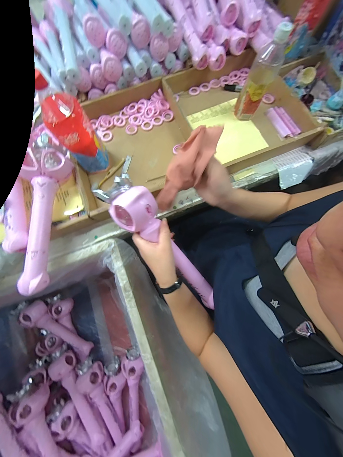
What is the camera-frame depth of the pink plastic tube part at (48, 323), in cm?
62.0
